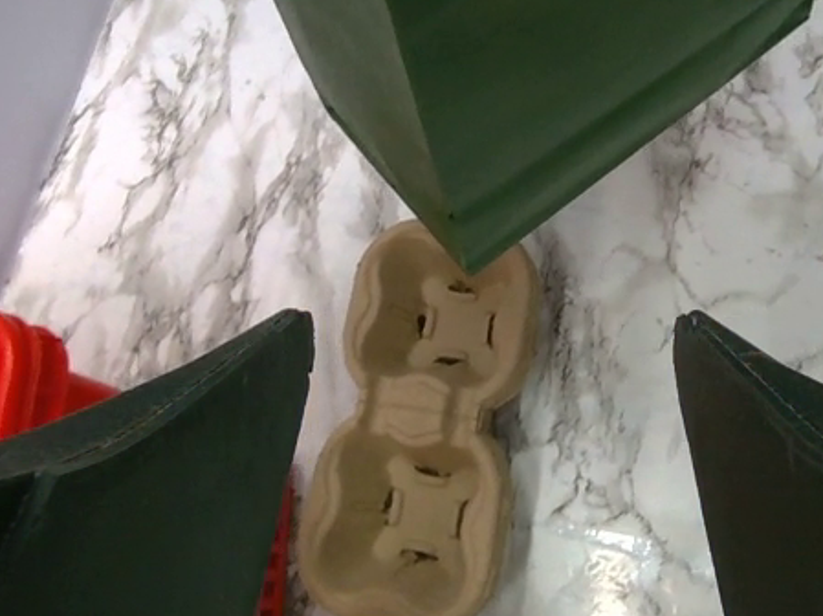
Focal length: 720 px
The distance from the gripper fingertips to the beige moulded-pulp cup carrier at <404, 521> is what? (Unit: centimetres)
29.8

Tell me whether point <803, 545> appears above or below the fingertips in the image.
below

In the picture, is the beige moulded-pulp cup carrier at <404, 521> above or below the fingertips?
below

